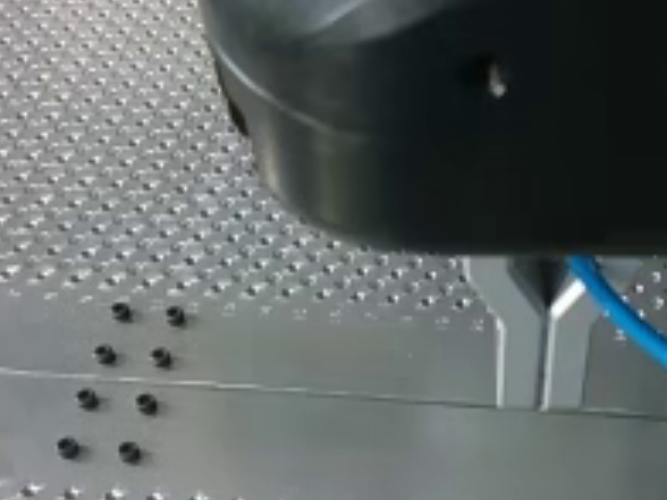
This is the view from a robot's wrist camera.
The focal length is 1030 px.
Query: Give me the range from the camera to the spot at (188, 56). Round it.
Result: about 76 centimeters
Query: I'd like the distance from the camera to the spot at (280, 474). Round it.
Result: about 51 centimeters
Query: I'd like to know the distance between the spot at (188, 273) and the spot at (236, 457). Round it.
Result: about 13 centimeters
Query: I want to know how far the spot at (188, 273) is from the camera. Round it.
Result: about 61 centimeters
Query: Could you figure out which of the spot at (137, 314) and the spot at (593, 443) is farther away?
Result: the spot at (137, 314)
Query: Check whether the distance from the camera to the spot at (236, 457) exceeds 30 centimeters.
Result: yep
